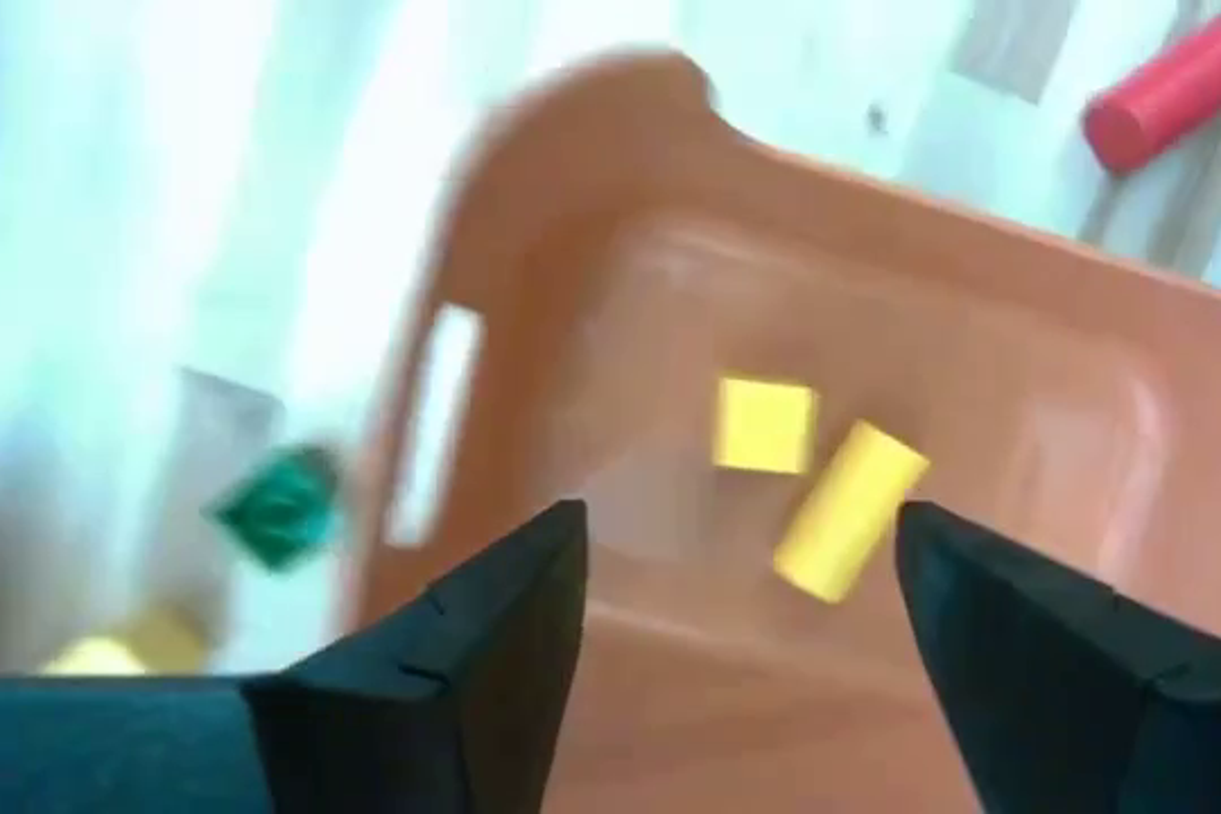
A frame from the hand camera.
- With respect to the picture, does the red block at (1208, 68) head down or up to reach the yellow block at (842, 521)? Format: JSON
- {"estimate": "down"}
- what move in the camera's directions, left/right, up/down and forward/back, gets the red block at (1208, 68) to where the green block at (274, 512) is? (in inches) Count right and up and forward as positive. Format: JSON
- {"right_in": -12.3, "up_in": -5.8, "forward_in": 0.1}
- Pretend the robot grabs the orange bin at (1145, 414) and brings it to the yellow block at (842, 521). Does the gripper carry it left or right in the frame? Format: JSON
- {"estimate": "left"}
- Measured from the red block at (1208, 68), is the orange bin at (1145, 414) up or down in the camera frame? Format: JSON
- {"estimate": "down"}
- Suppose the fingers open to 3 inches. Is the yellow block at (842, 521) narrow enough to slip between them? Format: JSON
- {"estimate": true}
